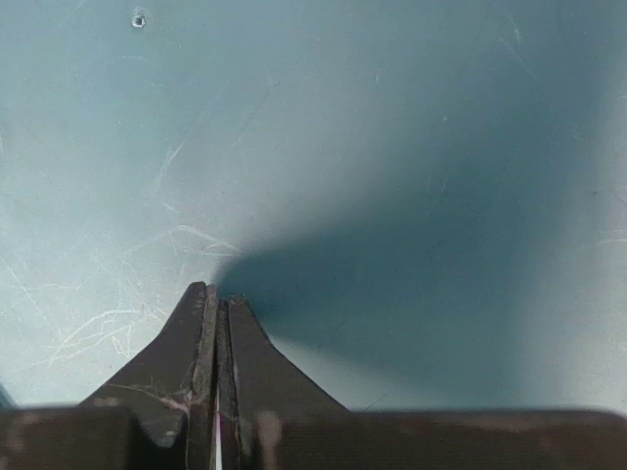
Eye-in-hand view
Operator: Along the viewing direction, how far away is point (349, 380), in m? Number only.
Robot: 0.159
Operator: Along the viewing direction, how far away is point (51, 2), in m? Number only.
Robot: 0.154
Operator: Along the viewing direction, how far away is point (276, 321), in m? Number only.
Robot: 0.160
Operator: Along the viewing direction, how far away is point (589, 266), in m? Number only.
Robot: 0.138
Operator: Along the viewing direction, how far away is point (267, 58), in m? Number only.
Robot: 0.144
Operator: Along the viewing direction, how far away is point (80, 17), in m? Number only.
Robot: 0.153
